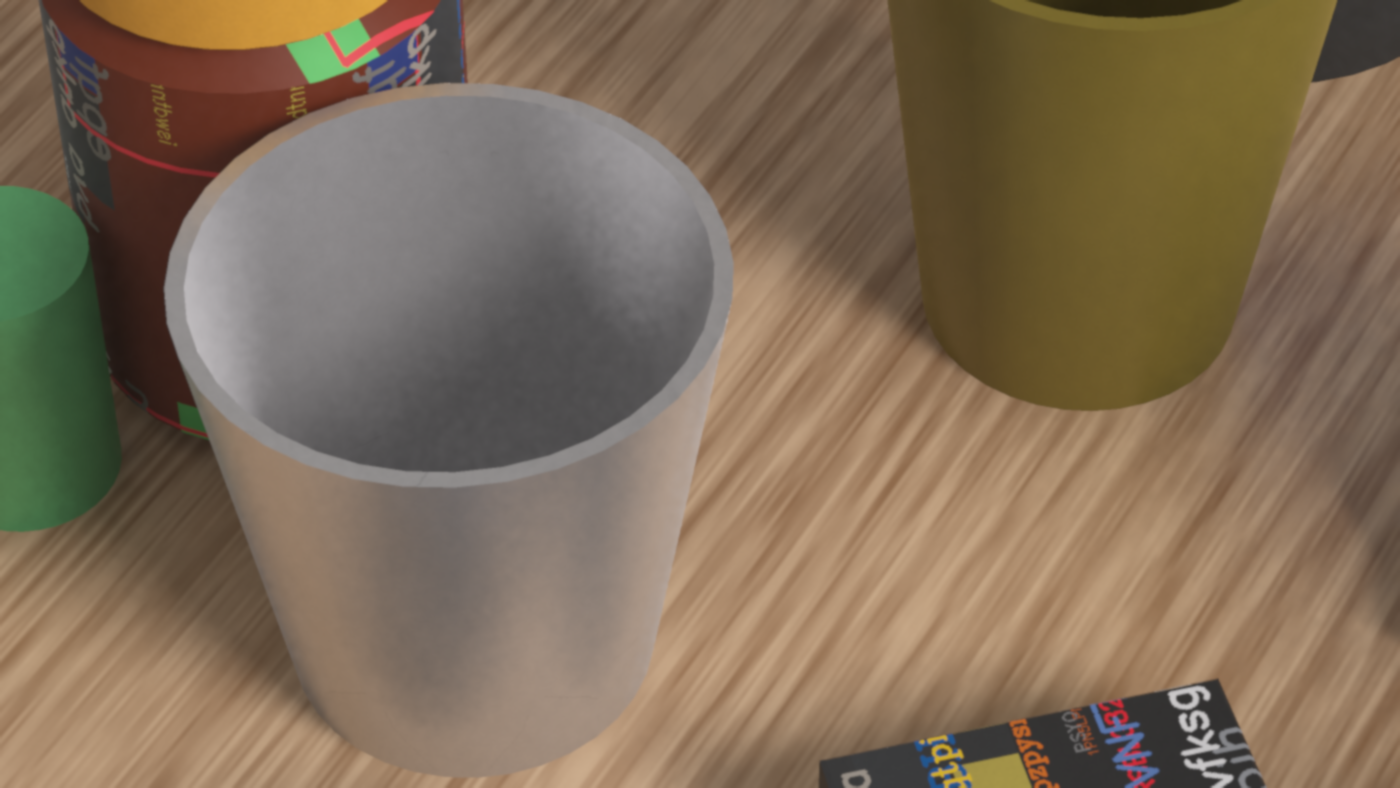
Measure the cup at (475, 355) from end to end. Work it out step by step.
Actual size ~ 11.1 cm
Opposite edges: (377, 93), (612, 721)
Size in pixels = sqrt((612 - 377)**2 + (721 - 93)**2) = 671 px
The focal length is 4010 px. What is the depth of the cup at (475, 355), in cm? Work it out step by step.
Distance = focal length * actual size / size in pixels = 4010 * 11.1 / 671 = 66.3 cm
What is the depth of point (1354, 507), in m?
0.705
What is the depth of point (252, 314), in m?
0.650
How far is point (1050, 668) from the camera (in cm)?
68.0
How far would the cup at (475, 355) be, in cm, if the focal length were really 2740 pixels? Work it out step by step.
Distance = focal length * actual size / size in pixels = 2740 * 11.1 / 671 = 45.3 cm
